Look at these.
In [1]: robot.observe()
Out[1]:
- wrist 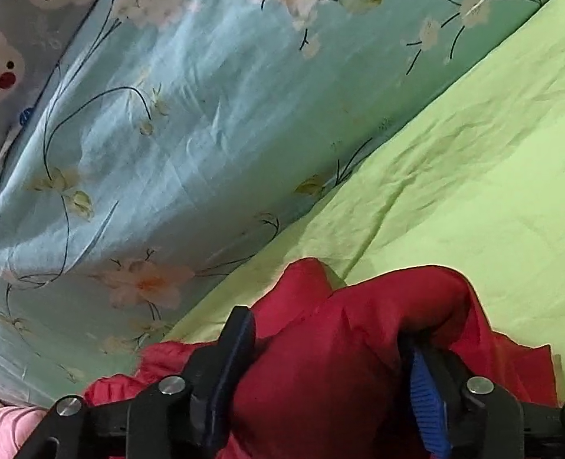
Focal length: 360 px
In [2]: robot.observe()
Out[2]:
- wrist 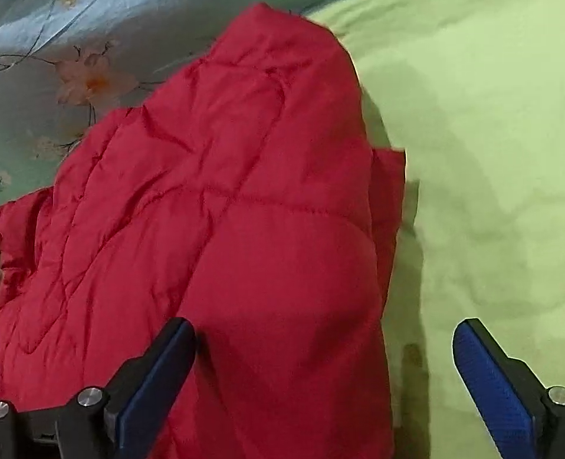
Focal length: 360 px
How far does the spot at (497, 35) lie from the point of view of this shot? roughly 19.0 cm
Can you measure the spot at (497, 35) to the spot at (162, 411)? roughly 27.5 cm
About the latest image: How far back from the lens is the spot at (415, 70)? roughly 22.2 cm
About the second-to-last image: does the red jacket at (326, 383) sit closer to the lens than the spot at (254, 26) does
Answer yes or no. yes
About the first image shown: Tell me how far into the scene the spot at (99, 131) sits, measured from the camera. roughly 26.4 cm
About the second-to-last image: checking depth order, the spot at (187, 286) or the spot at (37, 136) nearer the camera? the spot at (37, 136)
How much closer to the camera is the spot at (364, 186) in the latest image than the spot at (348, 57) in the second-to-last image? 8.6 cm
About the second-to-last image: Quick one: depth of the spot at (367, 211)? roughly 28.0 cm
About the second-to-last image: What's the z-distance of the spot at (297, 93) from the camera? roughly 24.6 cm
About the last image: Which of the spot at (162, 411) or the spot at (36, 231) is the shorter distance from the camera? the spot at (162, 411)
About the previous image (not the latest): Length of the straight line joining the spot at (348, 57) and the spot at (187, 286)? roughly 27.3 cm
